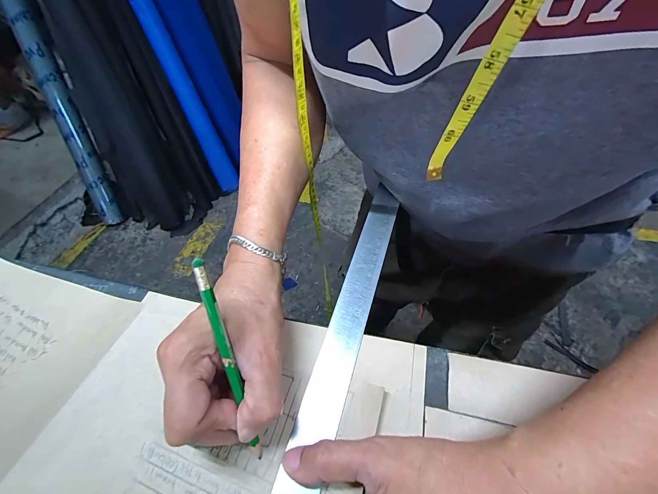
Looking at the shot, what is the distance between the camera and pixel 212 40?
168.9 cm

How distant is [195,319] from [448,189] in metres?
0.239

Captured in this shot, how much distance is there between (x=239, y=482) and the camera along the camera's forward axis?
197 millimetres

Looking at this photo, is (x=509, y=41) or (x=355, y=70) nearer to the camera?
(x=509, y=41)

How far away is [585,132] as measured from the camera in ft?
0.692

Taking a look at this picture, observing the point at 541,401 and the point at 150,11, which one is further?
the point at 150,11

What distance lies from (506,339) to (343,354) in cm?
38.8

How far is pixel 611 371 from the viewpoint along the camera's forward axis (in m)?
0.156

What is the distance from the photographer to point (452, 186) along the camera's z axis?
0.276 meters

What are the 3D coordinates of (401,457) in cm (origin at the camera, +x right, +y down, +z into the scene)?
(4.1, 11.9, 16.9)

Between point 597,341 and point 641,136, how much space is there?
121.3cm

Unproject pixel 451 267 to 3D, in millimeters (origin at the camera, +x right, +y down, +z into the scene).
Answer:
(174, 29, 424)

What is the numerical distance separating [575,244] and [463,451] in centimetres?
27.9

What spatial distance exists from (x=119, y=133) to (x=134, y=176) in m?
0.231

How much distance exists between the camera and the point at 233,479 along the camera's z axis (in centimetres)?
19.9

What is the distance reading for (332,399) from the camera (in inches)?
8.71

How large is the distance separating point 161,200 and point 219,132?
51.9 centimetres

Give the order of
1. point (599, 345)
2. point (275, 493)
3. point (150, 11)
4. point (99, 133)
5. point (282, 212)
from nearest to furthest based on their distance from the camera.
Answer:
1. point (275, 493)
2. point (282, 212)
3. point (599, 345)
4. point (150, 11)
5. point (99, 133)

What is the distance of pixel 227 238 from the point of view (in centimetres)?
163.4

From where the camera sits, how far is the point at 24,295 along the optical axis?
31.1 centimetres

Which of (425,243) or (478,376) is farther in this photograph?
(425,243)

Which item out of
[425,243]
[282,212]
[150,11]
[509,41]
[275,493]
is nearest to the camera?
[509,41]

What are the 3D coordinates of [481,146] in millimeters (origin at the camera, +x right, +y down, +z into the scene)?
(121, -79, 237)
